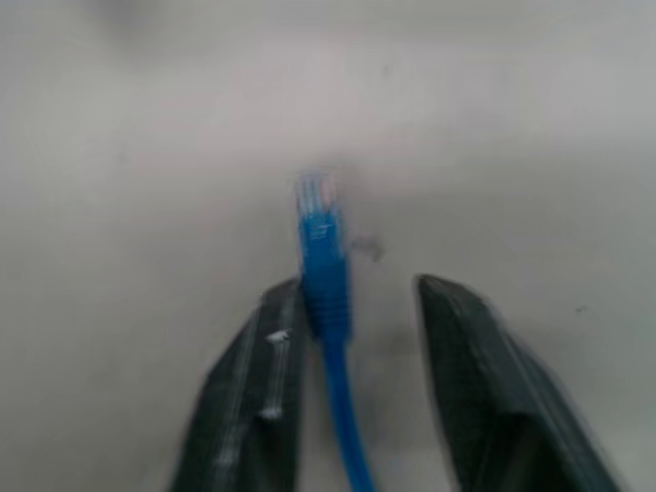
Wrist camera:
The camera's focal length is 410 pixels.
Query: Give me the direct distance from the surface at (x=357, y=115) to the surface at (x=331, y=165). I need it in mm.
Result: 16 millimetres
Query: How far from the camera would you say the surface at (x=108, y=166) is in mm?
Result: 104 millimetres
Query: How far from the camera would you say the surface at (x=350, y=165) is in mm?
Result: 110 millimetres
